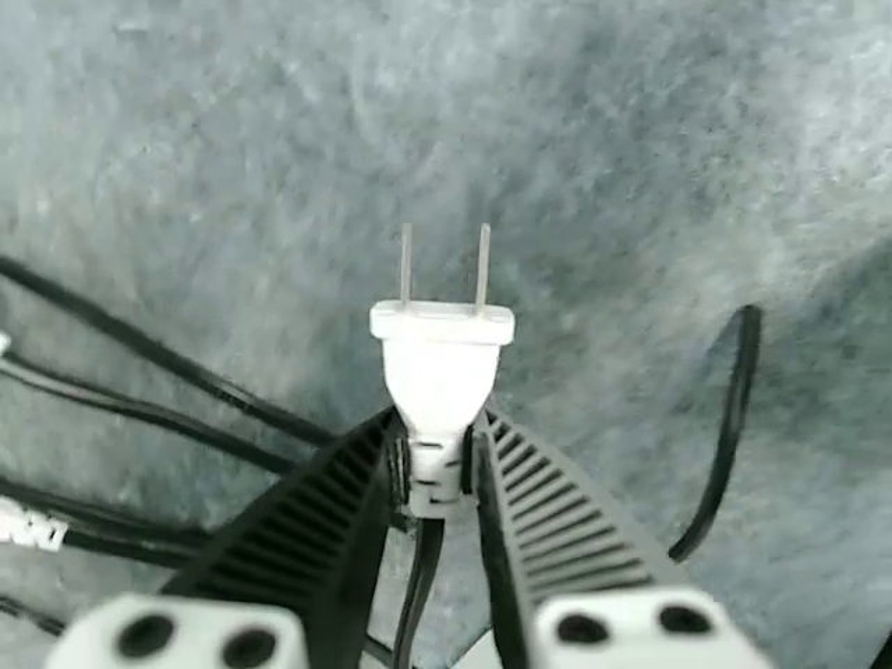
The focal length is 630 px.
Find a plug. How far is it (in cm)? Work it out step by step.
Pixel: (442, 356)
Endpoints: (385, 380), (499, 354)
Span in the image = sqrt((499 - 385)^2 + (380 - 354)^2) = 117 px
Actual span: about 2.2 cm
Distance = focal length * actual span / span in the image = 630 * 2.2 / 117 = 11.8 cm
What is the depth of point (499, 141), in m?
0.15
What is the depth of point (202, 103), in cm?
14.8
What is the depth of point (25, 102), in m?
0.15
